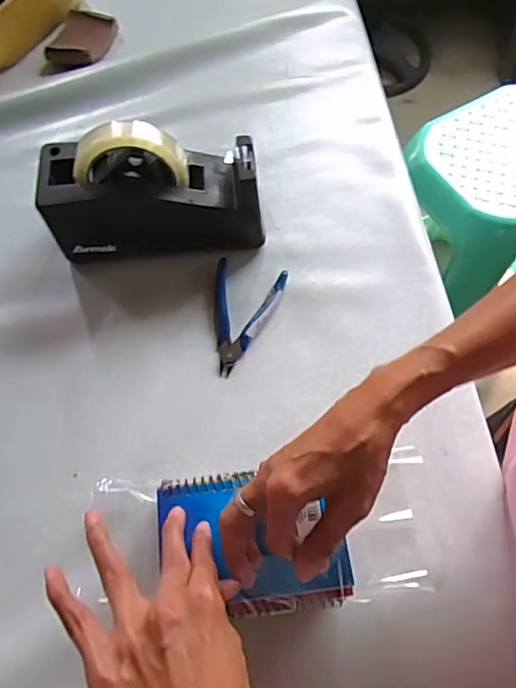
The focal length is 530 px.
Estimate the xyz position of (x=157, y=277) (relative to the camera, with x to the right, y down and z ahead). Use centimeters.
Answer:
(-10.1, -6.6, 52.8)

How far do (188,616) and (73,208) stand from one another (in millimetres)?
350

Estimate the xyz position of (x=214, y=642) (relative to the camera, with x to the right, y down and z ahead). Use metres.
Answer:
(-0.023, 0.156, 0.275)

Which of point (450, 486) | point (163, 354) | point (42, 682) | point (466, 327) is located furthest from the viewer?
point (163, 354)

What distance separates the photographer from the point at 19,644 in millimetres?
390

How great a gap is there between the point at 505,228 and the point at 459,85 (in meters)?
1.27

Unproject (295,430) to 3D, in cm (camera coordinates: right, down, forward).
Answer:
(3.3, 7.6, 46.4)

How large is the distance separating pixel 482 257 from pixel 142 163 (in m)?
0.67

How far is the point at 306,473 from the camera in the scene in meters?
0.31

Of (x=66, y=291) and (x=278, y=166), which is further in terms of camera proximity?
(x=278, y=166)

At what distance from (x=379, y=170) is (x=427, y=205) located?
379mm

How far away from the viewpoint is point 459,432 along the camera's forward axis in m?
0.46

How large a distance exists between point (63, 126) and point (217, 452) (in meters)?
0.43

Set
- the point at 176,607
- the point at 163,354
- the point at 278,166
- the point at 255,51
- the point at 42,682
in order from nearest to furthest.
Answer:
1. the point at 176,607
2. the point at 42,682
3. the point at 163,354
4. the point at 278,166
5. the point at 255,51

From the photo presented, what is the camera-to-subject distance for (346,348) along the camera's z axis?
497 millimetres

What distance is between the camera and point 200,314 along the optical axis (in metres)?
0.51

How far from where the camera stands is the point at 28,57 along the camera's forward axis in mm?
670

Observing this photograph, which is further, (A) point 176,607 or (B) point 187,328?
(B) point 187,328

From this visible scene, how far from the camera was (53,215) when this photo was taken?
47.4 centimetres

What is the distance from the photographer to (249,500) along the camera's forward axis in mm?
334

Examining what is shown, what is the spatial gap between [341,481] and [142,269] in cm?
32.1

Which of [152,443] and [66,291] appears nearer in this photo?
[152,443]

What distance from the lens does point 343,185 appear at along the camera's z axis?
22.85 inches
